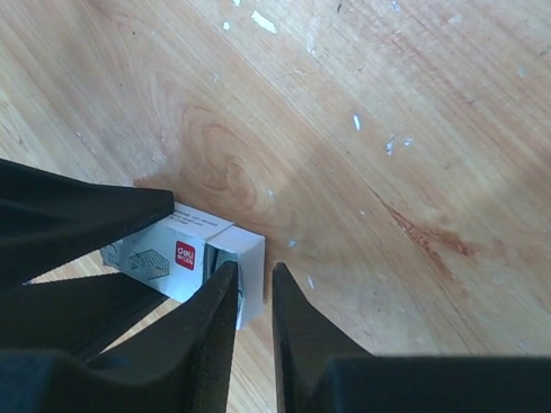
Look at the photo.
From the lens, the surface at (148, 55) is about 162 millimeters away.
Along the camera's viewing axis, the surface at (483, 238) is 118 millimeters out.
distance from the surface at (483, 238) to the surface at (185, 314) is roughly 73 millimeters
The distance from the camera to the surface at (135, 30) is 162 millimeters.
